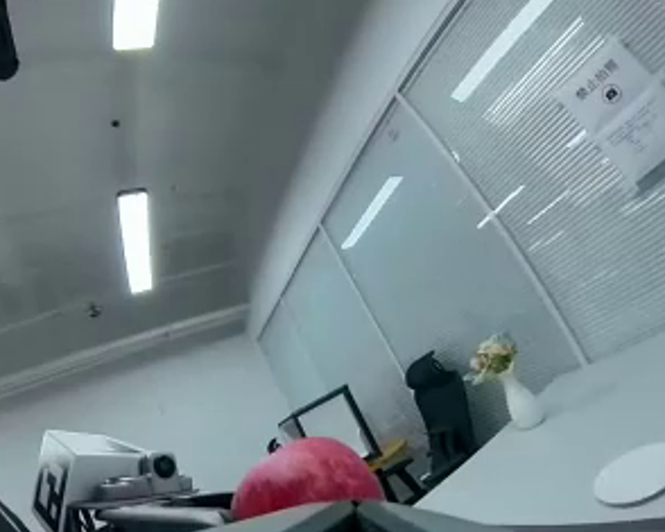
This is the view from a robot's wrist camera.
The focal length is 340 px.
The depth at the spot at pixel x=444, y=243 is 5.9 feet.
The distance between the lens and the spot at pixel x=412, y=313 is 6.8 feet.
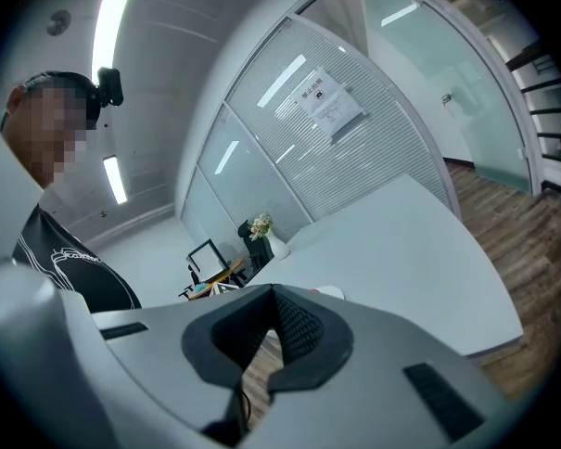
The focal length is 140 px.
The depth at the spot at pixel x=261, y=201 is 5.3 feet.
The distance between the lens and the spot at pixel x=320, y=217 is 4.3 feet.
